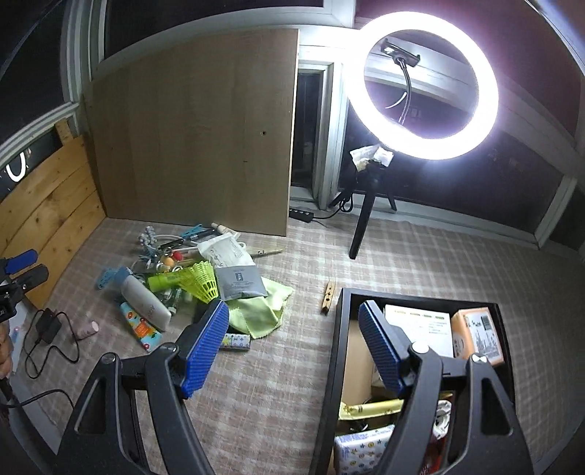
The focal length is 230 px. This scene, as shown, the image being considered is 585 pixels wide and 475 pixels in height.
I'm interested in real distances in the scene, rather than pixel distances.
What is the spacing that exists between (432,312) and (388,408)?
164mm

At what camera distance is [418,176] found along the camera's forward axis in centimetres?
48.4

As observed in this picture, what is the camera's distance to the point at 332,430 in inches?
7.12

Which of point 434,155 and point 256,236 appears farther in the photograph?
point 256,236

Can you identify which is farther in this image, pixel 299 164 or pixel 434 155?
pixel 299 164

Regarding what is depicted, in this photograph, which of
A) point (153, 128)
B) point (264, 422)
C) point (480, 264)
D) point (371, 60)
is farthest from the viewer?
point (480, 264)

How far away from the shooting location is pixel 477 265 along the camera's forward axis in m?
0.41

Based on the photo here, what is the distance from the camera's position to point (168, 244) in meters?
0.40

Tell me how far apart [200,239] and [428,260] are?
49.5cm

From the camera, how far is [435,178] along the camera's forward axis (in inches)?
18.80

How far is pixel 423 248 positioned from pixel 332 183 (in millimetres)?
261

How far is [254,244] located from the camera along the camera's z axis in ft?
1.47

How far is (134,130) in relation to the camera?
37.1 cm

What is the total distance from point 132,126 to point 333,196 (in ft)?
1.70

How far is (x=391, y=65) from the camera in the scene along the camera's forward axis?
0.26m

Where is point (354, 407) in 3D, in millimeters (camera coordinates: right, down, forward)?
(74, 199, 212)

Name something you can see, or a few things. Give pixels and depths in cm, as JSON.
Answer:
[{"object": "tripod", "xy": [363, 217], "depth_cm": 40.8}, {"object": "small patterned tube", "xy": [236, 342], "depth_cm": 29.2}, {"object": "green cloth", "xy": [263, 307], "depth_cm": 32.0}, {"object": "colourful tube", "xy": [141, 327], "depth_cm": 29.0}, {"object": "wooden clothespin", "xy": [328, 298], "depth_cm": 35.0}, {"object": "grey sachet", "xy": [240, 281], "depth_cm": 34.9}]

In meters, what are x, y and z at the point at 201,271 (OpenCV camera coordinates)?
(-0.140, 0.042, 0.321)
